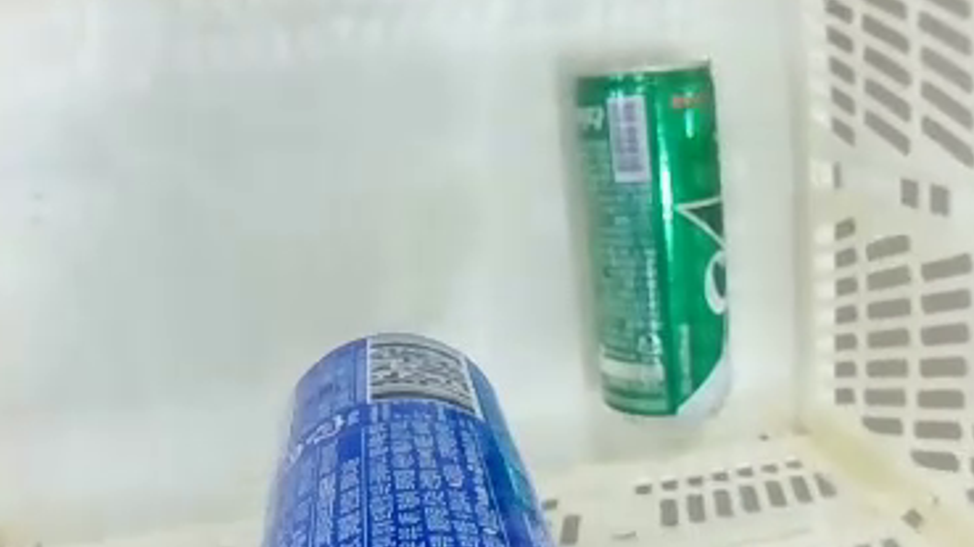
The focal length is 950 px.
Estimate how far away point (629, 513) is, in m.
0.365
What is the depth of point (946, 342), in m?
0.297
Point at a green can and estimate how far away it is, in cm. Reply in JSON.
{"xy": [648, 117], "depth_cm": 31.2}
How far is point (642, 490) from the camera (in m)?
0.381
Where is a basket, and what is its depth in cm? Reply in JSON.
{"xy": [67, 77], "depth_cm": 32.2}
